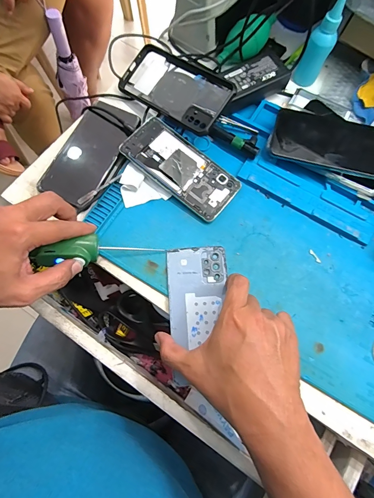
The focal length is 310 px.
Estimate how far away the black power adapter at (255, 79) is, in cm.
43.8
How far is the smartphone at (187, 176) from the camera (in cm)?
41.0
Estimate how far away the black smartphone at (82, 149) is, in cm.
41.7
